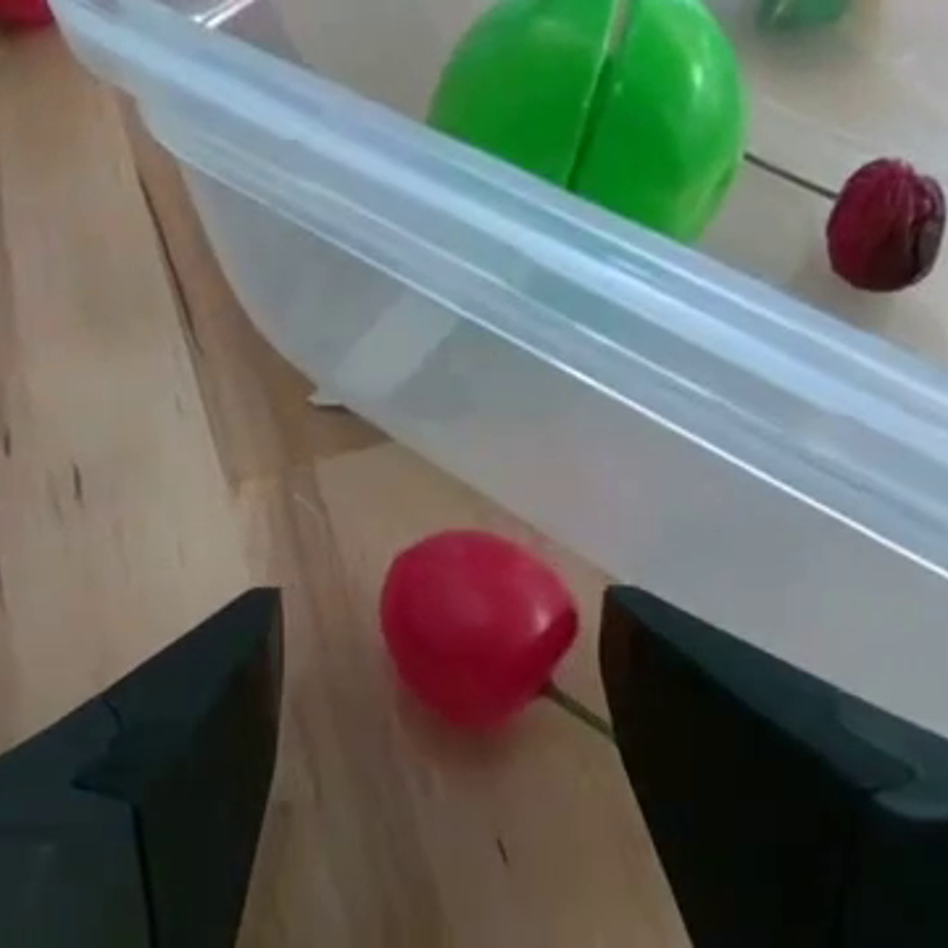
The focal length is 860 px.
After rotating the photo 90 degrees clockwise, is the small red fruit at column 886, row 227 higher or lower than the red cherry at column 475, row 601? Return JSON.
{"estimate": "lower"}
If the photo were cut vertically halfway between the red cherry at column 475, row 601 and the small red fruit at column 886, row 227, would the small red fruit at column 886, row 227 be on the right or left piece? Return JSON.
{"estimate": "right"}
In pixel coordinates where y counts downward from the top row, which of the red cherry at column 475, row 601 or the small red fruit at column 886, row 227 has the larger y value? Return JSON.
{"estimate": "the red cherry"}
